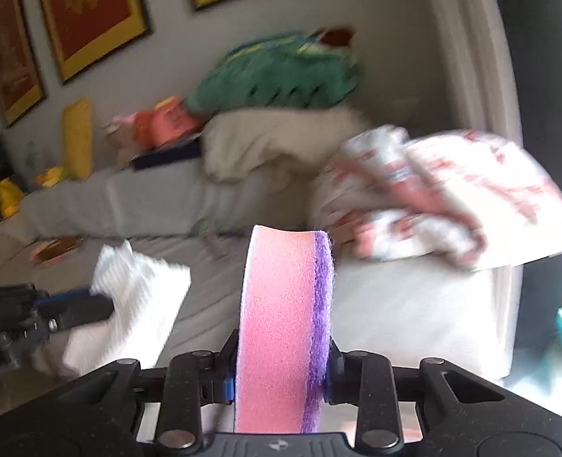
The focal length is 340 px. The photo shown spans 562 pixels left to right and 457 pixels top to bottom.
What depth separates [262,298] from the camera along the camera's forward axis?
97mm

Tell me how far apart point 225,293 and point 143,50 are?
108.8 cm

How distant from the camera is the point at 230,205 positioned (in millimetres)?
1116

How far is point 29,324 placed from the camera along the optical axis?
0.136 metres

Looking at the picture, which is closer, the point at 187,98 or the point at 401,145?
the point at 401,145

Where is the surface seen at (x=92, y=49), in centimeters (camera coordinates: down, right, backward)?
(-87.0, -88.5, -129.4)

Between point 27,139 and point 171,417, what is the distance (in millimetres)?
2489

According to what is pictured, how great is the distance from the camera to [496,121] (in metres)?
0.577

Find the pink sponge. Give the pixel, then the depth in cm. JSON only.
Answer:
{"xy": [281, 328], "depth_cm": 9.3}

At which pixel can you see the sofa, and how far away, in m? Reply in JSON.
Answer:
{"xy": [412, 310], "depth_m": 0.405}

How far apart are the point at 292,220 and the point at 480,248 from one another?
26.39 inches

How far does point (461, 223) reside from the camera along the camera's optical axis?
1.445ft

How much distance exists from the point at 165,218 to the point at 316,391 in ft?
4.153

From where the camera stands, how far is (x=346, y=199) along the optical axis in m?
0.623

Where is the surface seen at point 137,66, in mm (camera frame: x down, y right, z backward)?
(-713, -615, -1279)

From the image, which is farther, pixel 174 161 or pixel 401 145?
pixel 174 161

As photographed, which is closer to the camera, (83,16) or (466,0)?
(466,0)

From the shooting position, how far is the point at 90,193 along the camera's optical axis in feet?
4.712

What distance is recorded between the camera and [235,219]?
1127 millimetres
